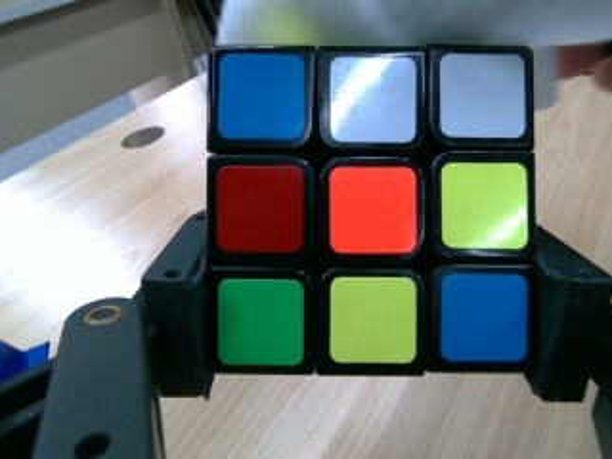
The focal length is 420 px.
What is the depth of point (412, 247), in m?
0.080
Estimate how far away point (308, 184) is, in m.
0.079
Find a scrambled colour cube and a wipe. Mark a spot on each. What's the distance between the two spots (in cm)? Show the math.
Scrambled colour cube: at (371, 207), depth ≈ 8.0 cm
Wipe: at (431, 20), depth ≈ 7.9 cm
Gap across the image ≈ 3.7 cm
Depth gap = 8.0 - 7.9 = 0.1 cm
Straight-line distance = √(gap across the image² + depth gap²) = √(3.7² + 0.1²) = 3.7 cm
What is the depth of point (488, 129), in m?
0.079
